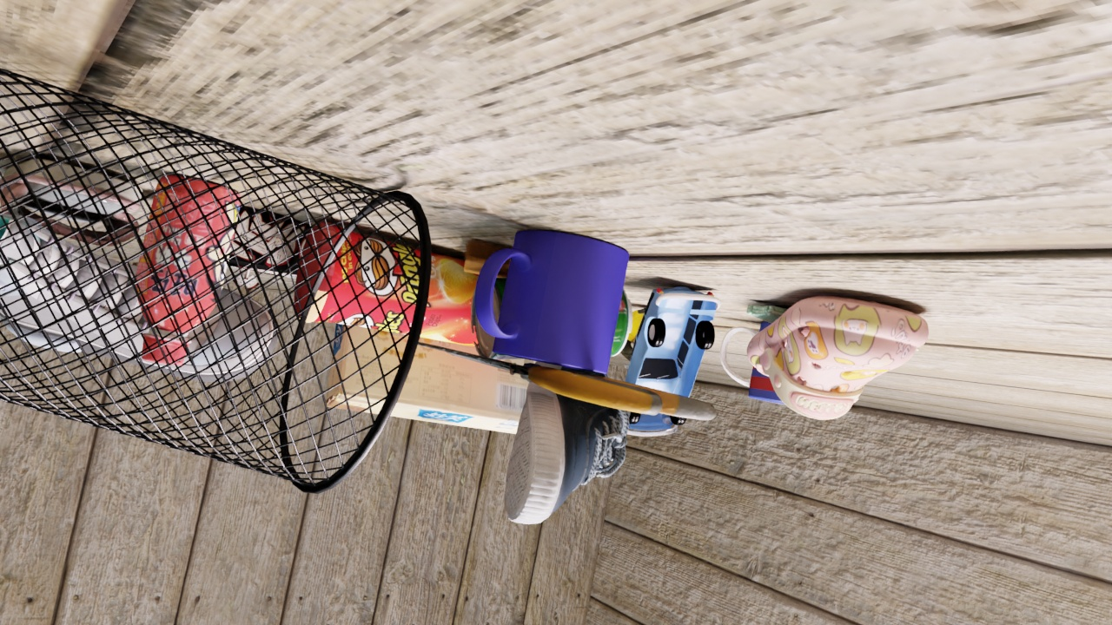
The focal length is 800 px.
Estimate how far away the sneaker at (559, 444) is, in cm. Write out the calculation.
Opposite edges: (554, 392), (520, 524)
Actual size across the view ≈ 10.6 cm
Size in pixels = √((554 - 520)² + (524 - 392)²) = 136 px
Depth = focal length · actual size / size in pixels = 800 · 10.6 / 136 = 62.4 cm
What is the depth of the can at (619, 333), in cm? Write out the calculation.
Opposite edges: (474, 317), (632, 336)
Actual size across the view ≈ 13.2 cm
Size in pixels = √((632 - 474)² + (336 - 317)²) = 159 px
Depth = focal length · actual size / size in pixels = 800 · 13.2 / 159 = 66.4 cm
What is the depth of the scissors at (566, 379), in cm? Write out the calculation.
Opposite edges: (418, 344), (715, 417)
Actual size across the view ≈ 20.6 cm
Size in pixels = √((715 - 418)² + (417 - 344)²) = 306 px
Depth = focal length · actual size / size in pixels = 800 · 20.6 / 306 = 53.9 cm
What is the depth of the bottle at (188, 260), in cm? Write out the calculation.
Opposite edges: (203, 180), (157, 364)
Actual size across the view ≈ 14.3 cm
Size in pixels = √((203 - 157)² + (364 - 180)²) = 190 px
Depth = focal length · actual size / size in pixels = 800 · 14.3 / 190 = 60.2 cm
